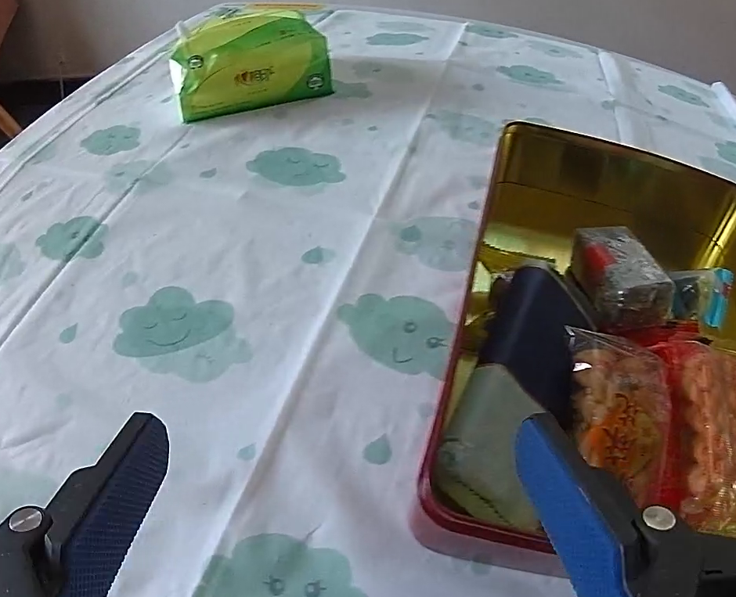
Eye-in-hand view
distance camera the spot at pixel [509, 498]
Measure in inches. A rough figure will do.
The camera sees the spot at pixel [509, 498] at a depth of 6 inches.
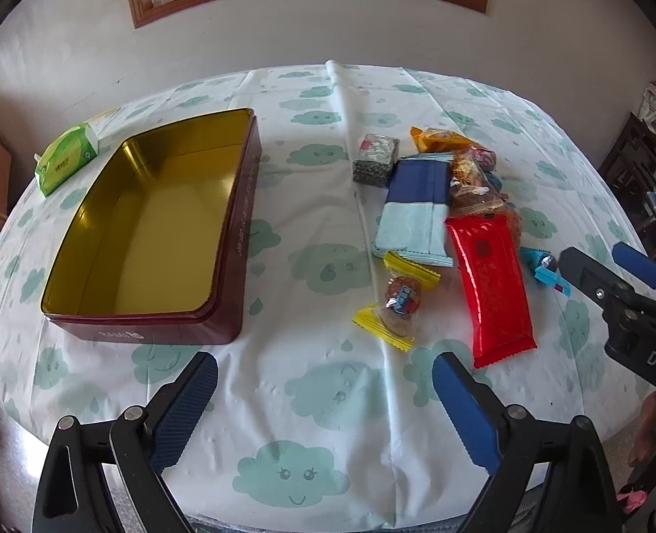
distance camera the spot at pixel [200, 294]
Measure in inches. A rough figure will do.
The camera sees the spot at pixel [200, 294] at a depth of 8 inches.
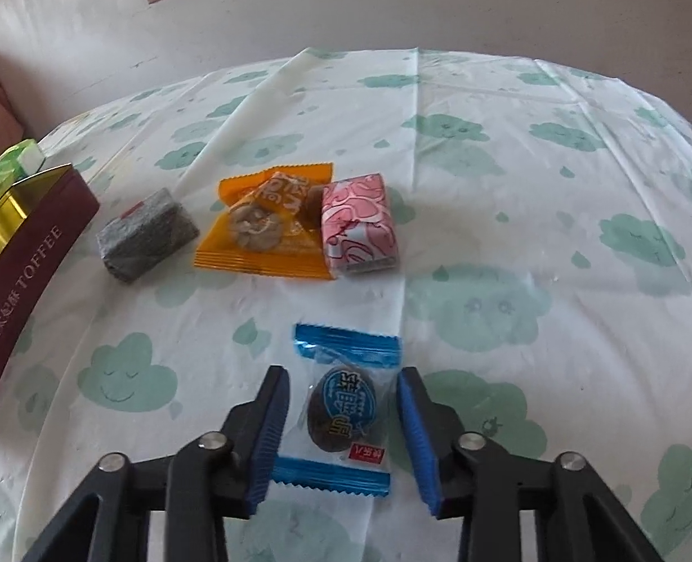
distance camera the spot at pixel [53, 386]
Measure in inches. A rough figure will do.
The camera sees the spot at pixel [53, 386] at a depth of 6 inches.
